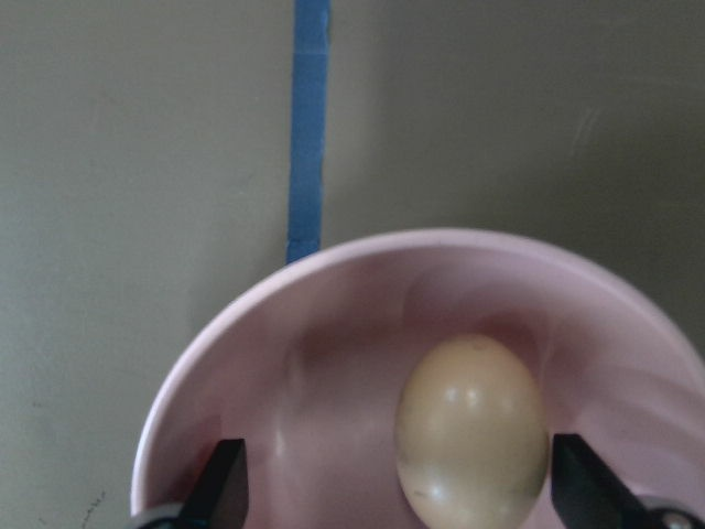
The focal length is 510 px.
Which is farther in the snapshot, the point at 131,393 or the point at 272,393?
the point at 131,393

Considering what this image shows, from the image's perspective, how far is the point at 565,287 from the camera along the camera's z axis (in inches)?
4.45

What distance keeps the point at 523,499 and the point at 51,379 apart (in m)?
0.147

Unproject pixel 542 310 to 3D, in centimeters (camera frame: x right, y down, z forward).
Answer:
(4.7, 1.2, 12.9)

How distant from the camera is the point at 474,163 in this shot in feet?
0.499

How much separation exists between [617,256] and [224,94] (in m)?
0.129

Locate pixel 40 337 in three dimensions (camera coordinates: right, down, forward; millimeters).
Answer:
(-100, 23, 160)

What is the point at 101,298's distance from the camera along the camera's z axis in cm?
15.7

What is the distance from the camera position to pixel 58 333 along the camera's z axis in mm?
160

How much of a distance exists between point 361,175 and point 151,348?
0.085m

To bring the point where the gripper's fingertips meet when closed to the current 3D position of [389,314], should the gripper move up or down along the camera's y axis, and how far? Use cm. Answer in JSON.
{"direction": "up", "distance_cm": 4.4}

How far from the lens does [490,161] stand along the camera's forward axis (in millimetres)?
152

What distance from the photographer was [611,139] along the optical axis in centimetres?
15.3

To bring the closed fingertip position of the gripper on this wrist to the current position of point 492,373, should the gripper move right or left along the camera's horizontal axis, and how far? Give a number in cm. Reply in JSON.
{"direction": "right", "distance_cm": 2.5}

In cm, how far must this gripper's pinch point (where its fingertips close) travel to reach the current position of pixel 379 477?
1.1

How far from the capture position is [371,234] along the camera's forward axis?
154 mm

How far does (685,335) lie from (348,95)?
0.436 ft

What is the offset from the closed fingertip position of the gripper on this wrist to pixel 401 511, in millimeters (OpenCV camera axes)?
(2, 21, 3)

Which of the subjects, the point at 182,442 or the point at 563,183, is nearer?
the point at 182,442

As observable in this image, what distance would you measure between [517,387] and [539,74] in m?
0.090

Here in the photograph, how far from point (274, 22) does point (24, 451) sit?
159 mm

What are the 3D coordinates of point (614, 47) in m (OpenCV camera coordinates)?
(0.075, -0.063, 0.147)

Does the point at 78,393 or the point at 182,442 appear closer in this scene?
the point at 182,442

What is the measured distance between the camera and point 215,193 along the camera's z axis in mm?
150

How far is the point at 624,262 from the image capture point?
16.1cm
